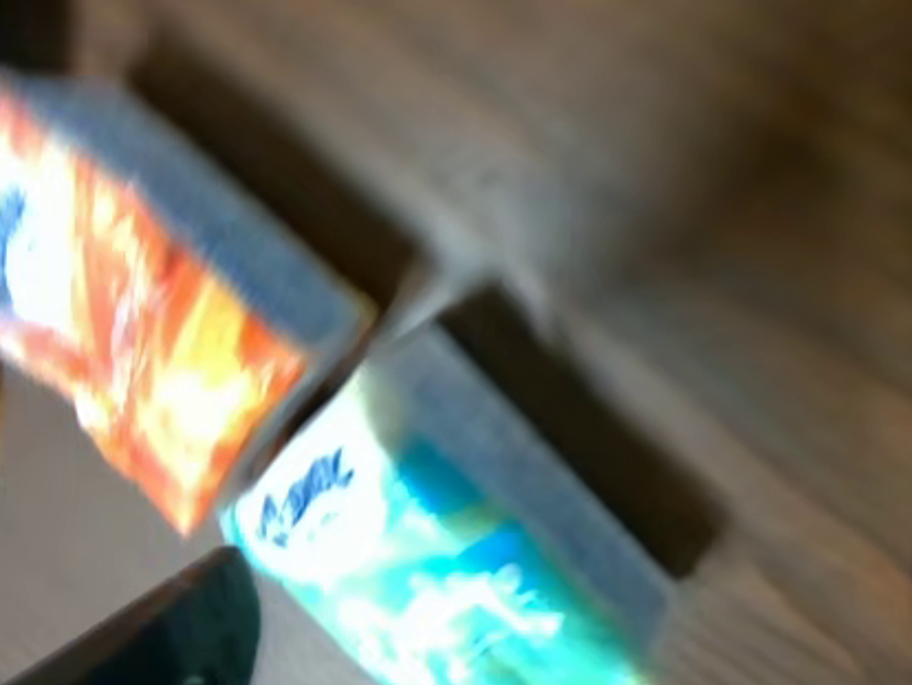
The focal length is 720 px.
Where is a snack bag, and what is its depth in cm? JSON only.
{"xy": [126, 276], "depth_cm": 12.2}
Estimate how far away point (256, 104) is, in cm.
13.7
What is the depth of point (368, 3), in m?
0.125
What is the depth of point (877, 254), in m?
0.115
